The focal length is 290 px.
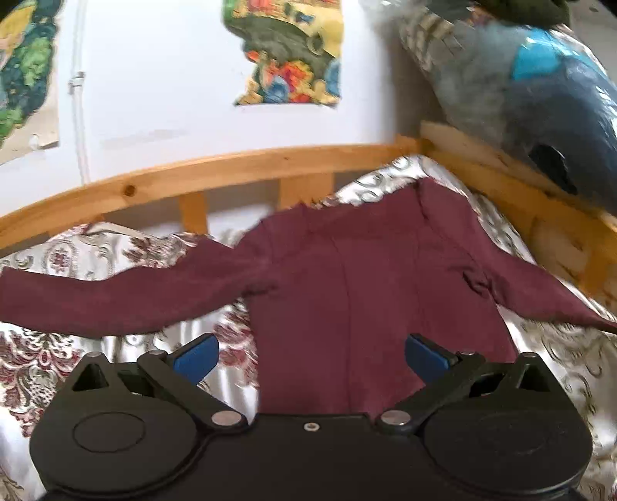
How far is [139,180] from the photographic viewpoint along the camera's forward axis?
1.304 feet

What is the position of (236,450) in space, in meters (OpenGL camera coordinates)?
(-0.016, -0.037, -0.049)

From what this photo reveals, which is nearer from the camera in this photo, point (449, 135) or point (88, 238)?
point (88, 238)

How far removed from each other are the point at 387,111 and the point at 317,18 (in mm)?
292

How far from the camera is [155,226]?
0.452 m

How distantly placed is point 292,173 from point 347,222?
0.146m

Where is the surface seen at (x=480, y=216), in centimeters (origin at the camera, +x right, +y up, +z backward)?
(33.2, 10.2, -50.4)

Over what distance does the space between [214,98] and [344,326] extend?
1.478 feet

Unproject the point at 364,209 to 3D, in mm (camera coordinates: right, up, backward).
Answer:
(90, 100, -495)

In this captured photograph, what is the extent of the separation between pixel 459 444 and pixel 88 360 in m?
0.112

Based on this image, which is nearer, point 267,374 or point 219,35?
point 267,374

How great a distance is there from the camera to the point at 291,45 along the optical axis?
0.451m

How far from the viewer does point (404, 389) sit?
29.4 centimetres

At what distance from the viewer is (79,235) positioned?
351mm

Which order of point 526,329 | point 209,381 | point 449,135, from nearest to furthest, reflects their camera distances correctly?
point 209,381
point 526,329
point 449,135

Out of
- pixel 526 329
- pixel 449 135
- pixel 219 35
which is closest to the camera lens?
pixel 526 329

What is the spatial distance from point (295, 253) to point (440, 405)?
395 mm

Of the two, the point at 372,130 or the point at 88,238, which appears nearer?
the point at 88,238

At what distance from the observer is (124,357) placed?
0.289m

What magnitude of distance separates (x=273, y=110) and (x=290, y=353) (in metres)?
0.452

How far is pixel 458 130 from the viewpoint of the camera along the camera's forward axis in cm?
55.7

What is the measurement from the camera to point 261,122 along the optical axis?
1.677ft

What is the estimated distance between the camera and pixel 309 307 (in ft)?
1.216
